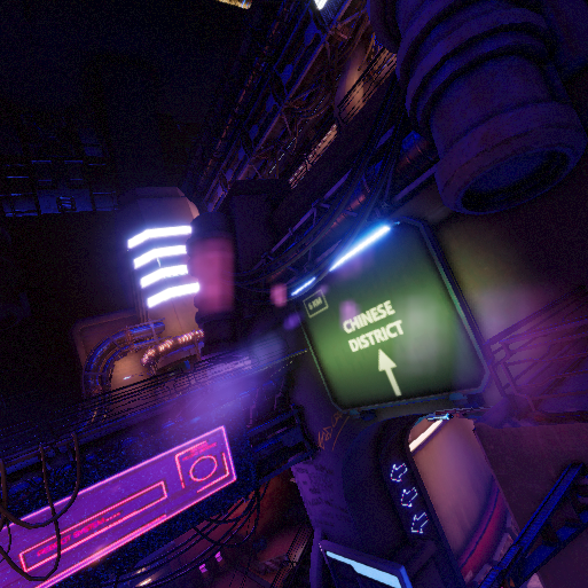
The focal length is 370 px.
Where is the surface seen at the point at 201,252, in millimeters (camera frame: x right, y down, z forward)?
(-5236, -2311, 21149)

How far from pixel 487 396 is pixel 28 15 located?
235ft

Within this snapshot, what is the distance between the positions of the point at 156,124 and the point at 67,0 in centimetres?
1874

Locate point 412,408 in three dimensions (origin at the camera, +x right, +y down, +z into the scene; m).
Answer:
(4.41, 4.28, 13.36)

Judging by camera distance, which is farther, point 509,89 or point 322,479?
point 322,479

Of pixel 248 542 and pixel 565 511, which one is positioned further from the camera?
pixel 248 542

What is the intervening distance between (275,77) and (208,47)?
3878 cm

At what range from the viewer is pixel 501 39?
659 cm

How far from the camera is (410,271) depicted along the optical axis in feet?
37.5

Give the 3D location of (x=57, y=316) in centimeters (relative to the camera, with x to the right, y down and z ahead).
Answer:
(-3933, 394, 6297)

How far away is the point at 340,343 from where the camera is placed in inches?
585

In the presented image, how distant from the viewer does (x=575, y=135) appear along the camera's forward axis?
6.16 meters

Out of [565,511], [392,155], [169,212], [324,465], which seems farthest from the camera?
[169,212]

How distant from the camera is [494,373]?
5479 millimetres

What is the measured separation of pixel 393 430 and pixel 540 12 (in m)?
16.4

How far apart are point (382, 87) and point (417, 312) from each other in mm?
9515

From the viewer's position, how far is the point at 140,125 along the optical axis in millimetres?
66002

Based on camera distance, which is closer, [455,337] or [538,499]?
[538,499]

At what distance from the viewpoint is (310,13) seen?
3202cm

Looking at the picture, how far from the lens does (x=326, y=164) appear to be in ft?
60.3

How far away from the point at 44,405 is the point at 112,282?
24833 millimetres

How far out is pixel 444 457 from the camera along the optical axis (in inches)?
926

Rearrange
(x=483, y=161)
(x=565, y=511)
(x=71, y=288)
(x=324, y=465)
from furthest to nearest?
1. (x=71, y=288)
2. (x=324, y=465)
3. (x=483, y=161)
4. (x=565, y=511)
